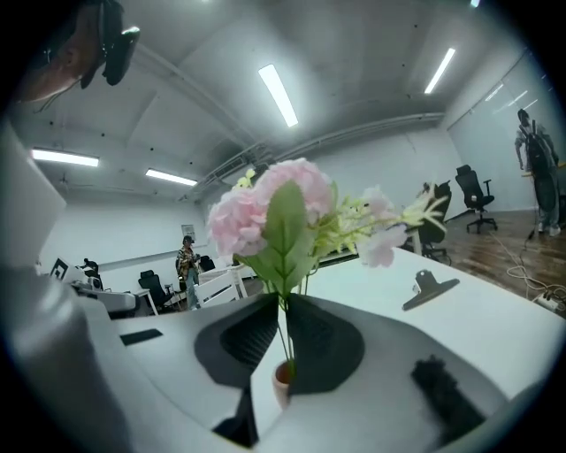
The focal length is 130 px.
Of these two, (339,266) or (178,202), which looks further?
(178,202)

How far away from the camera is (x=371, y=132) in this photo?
2565 millimetres

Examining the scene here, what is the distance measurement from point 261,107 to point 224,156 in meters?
1.58

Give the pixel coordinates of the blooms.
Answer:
(262, 211)

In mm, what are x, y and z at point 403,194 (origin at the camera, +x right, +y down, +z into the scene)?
(2873, -811, 2527)

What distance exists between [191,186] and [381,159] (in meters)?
5.25

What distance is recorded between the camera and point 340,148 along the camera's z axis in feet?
9.89

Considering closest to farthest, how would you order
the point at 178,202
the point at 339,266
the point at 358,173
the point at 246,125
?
the point at 339,266 → the point at 246,125 → the point at 358,173 → the point at 178,202

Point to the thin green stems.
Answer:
(289, 355)

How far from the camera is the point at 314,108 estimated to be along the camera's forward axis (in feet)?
7.54

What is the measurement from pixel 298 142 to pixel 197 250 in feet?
14.82

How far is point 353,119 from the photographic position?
2.69m

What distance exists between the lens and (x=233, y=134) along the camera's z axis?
2.39 meters

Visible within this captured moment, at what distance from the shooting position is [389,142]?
8.436 ft

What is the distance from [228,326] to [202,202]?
17.871ft

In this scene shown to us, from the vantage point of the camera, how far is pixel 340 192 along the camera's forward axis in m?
3.08

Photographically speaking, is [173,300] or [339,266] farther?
[173,300]

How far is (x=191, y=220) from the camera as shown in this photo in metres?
4.03

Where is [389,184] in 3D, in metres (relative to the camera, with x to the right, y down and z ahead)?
(2.542, -1.050, 2.651)
